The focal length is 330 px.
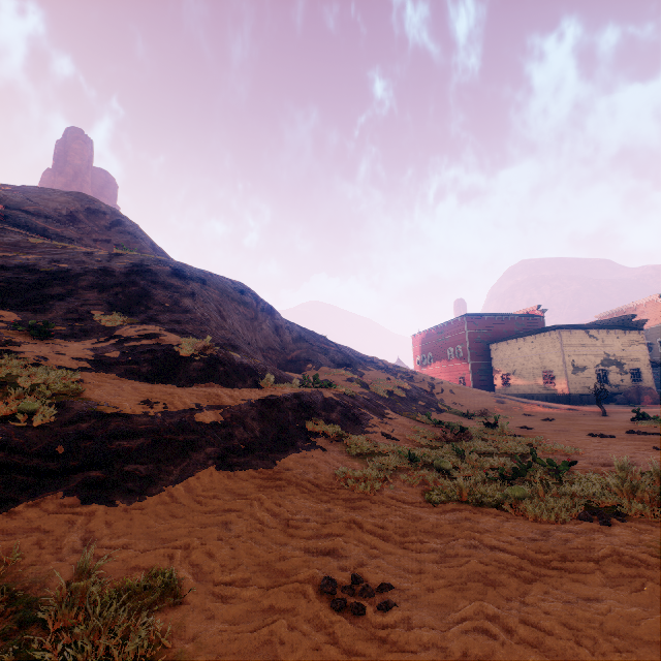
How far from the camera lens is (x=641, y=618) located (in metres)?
2.41

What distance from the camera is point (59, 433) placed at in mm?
4695

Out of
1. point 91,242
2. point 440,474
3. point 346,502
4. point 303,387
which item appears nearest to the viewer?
point 346,502

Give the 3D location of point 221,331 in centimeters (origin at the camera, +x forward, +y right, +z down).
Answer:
(1583, -522, 2)

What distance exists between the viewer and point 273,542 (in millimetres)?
3605

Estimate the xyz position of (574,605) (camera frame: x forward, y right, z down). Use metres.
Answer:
(2.59, 1.91, 2.16)

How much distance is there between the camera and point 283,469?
20.1 feet

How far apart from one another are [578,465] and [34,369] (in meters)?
11.2

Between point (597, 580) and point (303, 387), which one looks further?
point (303, 387)

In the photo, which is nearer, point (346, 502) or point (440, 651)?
point (440, 651)

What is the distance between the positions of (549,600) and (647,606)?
2.32 feet

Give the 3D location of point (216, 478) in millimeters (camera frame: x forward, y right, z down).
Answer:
(5164, -1783, 2316)

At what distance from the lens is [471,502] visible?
4.89m

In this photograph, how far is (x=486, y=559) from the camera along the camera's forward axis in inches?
131

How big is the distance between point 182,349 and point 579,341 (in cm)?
3588

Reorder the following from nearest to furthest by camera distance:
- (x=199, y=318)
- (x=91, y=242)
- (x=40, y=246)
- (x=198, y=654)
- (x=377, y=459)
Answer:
(x=198, y=654), (x=377, y=459), (x=199, y=318), (x=40, y=246), (x=91, y=242)

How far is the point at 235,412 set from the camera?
7.20 meters

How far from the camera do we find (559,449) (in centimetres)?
870

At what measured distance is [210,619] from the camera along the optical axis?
8.06ft

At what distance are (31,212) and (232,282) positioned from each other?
15.2 metres

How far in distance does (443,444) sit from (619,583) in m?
7.12

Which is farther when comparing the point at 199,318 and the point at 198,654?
the point at 199,318

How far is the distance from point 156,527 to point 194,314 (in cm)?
1265
